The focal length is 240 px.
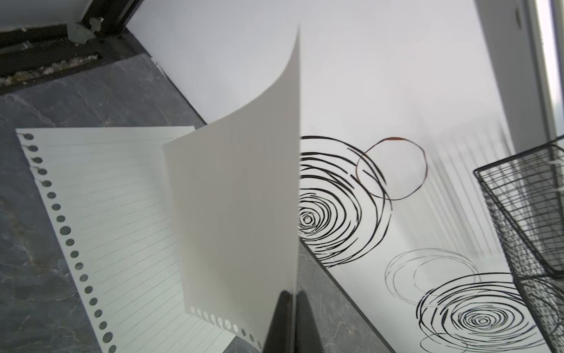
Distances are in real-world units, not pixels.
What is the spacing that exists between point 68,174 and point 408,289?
0.651 m

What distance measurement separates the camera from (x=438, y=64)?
297 mm

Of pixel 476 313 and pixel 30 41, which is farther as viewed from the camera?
pixel 476 313

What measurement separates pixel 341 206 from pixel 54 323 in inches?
15.76

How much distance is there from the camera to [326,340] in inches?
16.80

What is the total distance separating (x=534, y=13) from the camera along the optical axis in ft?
0.698

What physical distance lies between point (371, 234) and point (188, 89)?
0.429m

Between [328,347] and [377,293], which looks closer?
[328,347]

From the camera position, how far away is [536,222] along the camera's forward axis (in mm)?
358

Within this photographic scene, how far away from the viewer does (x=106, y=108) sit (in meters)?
0.253

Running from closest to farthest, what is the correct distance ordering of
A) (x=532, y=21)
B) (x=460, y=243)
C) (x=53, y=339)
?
(x=53, y=339)
(x=532, y=21)
(x=460, y=243)

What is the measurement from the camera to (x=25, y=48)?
0.254m

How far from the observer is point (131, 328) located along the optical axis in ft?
0.687

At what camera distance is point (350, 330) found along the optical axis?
50.7cm

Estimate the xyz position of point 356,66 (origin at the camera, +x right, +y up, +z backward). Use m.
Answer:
(0.106, 0.146, -0.322)

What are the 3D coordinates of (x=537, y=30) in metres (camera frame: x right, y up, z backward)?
(0.259, 0.139, -0.219)

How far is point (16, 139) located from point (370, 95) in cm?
37.8
